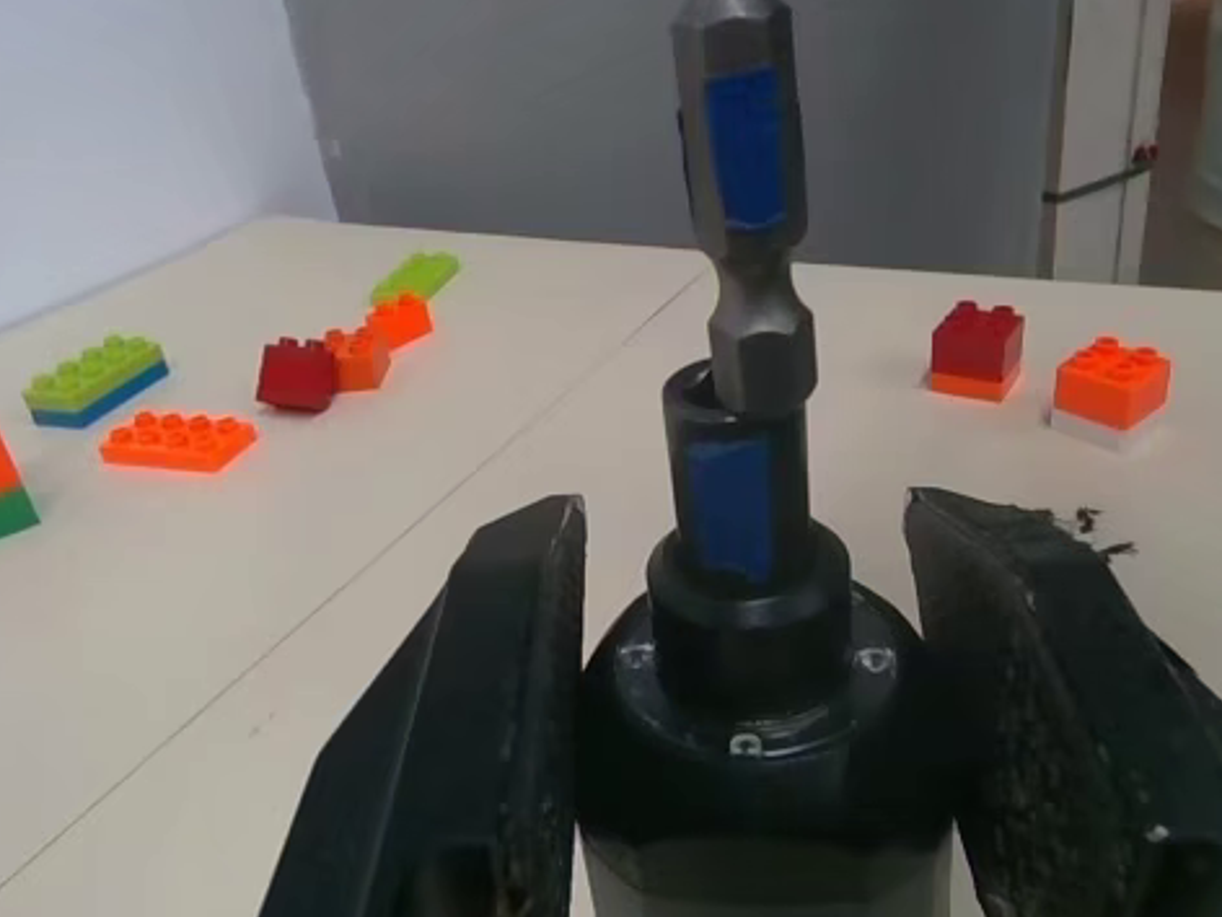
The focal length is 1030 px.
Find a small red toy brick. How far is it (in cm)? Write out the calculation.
Pixel: (296, 371)
Opposite edges: (259, 371), (336, 378)
Size in pixels = sqrt((336 - 259)^2 + (378 - 371)^2) = 77 px
True size ≈ 3.4 cm
Depth = focal length * true size / size in pixels = 1030 * 3.4 / 77 = 45.5 cm
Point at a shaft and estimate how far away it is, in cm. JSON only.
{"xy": [733, 40], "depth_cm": 6.7}
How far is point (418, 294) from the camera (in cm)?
55.4
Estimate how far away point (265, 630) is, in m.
0.319
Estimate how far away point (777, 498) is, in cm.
7.6
